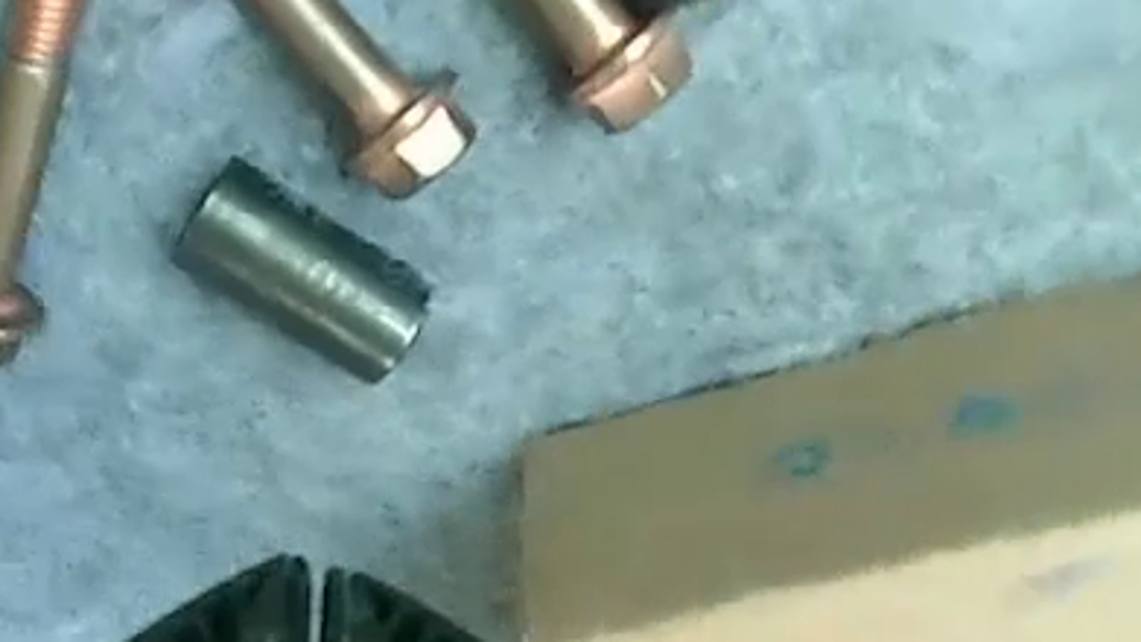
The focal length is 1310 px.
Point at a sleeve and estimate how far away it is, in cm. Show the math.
Position in the image: (304, 272)
Edge pixels: (195, 202), (414, 342)
Span in the image = √((414 − 195)² + (342 − 202)²) = 260 px
Physical span ≈ 3.5 cm
Distance from the camera = focal length × physical span / span in the image = 1310 × 3.5 / 260 = 17.6 cm
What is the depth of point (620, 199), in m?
0.18
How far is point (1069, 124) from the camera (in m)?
0.17
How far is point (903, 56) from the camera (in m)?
0.17
